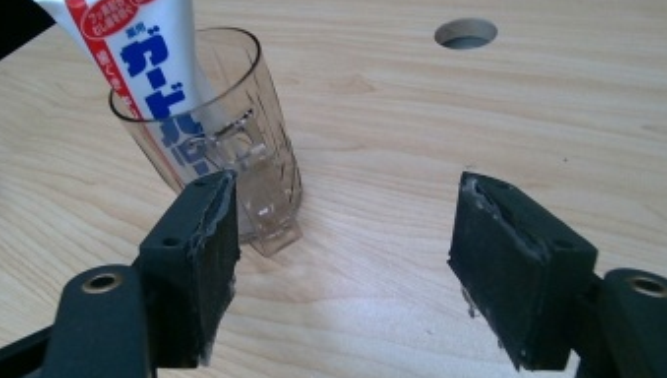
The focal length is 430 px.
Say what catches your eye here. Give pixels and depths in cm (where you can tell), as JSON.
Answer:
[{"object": "clear glass mug", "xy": [221, 138]}, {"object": "toothpaste tube", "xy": [132, 62], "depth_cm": 17.0}]

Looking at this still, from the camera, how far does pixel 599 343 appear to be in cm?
7.0

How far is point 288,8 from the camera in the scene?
0.457 meters

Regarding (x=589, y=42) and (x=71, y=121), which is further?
(x=71, y=121)

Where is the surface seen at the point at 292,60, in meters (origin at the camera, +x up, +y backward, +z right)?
(0.116, -0.384, -0.038)

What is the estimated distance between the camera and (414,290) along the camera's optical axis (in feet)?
0.707

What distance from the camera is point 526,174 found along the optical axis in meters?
0.251

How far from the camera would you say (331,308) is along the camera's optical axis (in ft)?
0.714

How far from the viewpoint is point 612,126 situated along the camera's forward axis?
26.3 centimetres

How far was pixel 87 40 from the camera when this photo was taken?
6.39 inches

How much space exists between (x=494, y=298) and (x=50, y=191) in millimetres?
348

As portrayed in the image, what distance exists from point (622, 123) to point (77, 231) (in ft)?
1.180

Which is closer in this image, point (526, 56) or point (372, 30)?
point (526, 56)

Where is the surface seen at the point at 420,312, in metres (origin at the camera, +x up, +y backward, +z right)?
(-0.059, -0.208, 0.041)

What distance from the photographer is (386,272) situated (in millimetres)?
225

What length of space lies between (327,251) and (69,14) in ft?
0.536

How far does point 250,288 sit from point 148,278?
0.551 feet

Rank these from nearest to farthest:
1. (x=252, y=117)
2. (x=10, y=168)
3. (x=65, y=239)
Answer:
(x=252, y=117) < (x=65, y=239) < (x=10, y=168)
